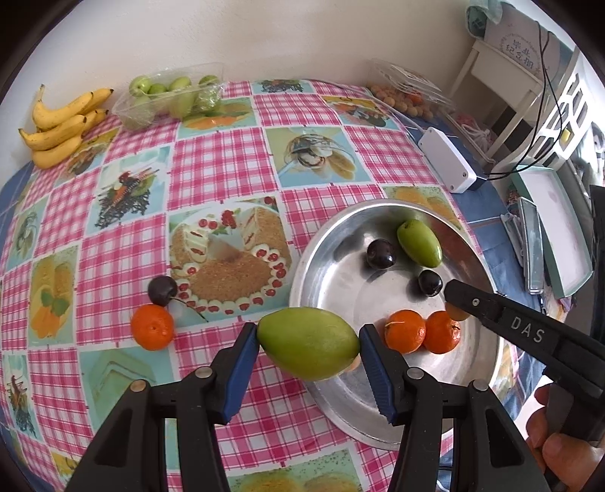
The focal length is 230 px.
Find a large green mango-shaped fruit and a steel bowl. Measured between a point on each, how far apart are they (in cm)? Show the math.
Large green mango-shaped fruit: pixel (308, 348), depth ~ 10.0 cm
Steel bowl: pixel (333, 409), depth ~ 13.4 cm
Offset across the image ~ 6.1 cm
Depth offset = 13.4 - 10.0 = 3.4 cm
Distance = sqrt(offset across the image**2 + depth offset**2) = sqrt(6.1**2 + 3.4**2) = 7.0 cm
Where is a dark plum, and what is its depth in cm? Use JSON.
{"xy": [163, 290], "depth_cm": 15.9}
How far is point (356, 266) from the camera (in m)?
0.213
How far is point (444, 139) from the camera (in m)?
0.282
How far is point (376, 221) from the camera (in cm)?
21.9
